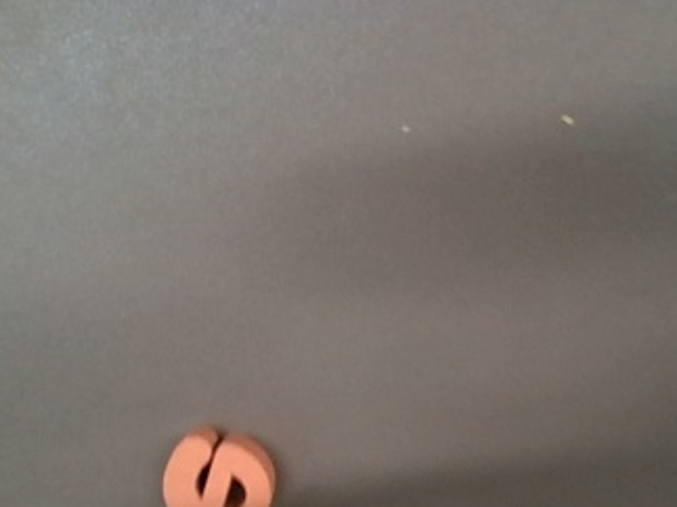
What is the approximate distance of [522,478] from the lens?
0.18 meters

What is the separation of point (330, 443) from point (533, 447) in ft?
0.15

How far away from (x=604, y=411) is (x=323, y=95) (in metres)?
0.09

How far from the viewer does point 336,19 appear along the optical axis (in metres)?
0.17

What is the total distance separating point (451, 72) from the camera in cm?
17.2

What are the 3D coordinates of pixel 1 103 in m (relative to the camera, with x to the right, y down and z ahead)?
(-0.073, -0.032, 0.182)

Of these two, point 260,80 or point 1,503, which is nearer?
point 260,80

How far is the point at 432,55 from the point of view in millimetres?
171

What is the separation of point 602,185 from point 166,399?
10.9 centimetres

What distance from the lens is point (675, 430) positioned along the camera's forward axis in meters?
0.18

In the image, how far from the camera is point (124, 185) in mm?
182

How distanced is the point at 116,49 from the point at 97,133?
0.059 ft

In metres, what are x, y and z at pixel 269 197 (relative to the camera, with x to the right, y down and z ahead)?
(-0.015, -0.012, 0.180)

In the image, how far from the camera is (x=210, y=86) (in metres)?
0.18

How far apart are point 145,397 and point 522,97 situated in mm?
108

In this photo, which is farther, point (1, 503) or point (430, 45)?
point (1, 503)

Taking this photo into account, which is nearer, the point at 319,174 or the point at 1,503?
the point at 319,174

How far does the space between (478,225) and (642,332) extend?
43 millimetres

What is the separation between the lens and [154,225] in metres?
0.18

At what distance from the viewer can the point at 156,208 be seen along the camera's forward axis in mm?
182

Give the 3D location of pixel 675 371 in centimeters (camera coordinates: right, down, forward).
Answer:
(7.5, 2.6, 17.7)
